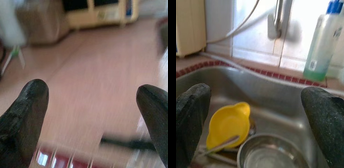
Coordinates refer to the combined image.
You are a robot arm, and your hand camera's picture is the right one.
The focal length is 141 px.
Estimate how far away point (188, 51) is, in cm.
47.0
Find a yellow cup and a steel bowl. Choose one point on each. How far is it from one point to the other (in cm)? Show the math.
Yellow cup: at (227, 124), depth ≈ 38.0 cm
Steel bowl: at (270, 157), depth ≈ 33.8 cm
Gap in the image plane ≈ 13.1 cm
Depth gap = 38.0 − 33.8 = 4.2 cm
Straight-line distance = √(gap in the image plane² + depth gap²) = √(13.1² + 4.2²) = 13.8 cm
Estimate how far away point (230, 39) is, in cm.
52.9
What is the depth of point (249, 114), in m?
0.37
